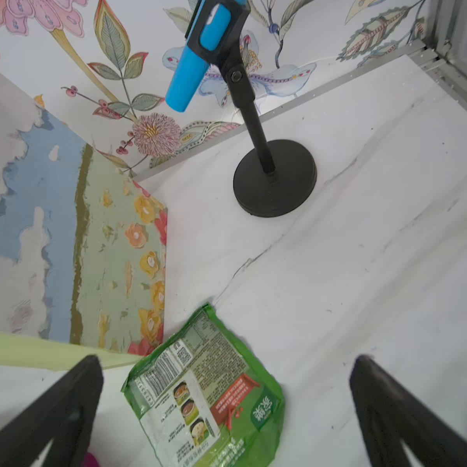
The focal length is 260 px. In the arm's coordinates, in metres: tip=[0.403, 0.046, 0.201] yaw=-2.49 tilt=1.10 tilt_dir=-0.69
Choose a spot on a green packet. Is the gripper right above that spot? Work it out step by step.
Green packet: at (203, 400)
Going straight down, the gripper lands at: (303, 390)
Error right in the image ≈ -0.090 m
Error up in the image ≈ -0.006 m
Image right, in the arm's axes = (cos(yaw), sin(yaw)) = (cos(-2.49), sin(-2.49)) = (-0.795, -0.606)
Image up, in the arm's axes = (-sin(yaw), cos(yaw)) = (0.606, -0.795)
Move = error right * image right + error up * image up = -0.090 * (-0.795, -0.606) + (-0.006) * (0.606, -0.795) = (0.068, 0.059) m
New position = tip + move = (0.403, 0.046) + (0.068, 0.059) = (0.471, 0.105) m
Length of the move = sqrt(0.068^2 + 0.059^2) = 0.090 m
Lined up (within 0.02 m)? 0.090 >= 0.02, so no
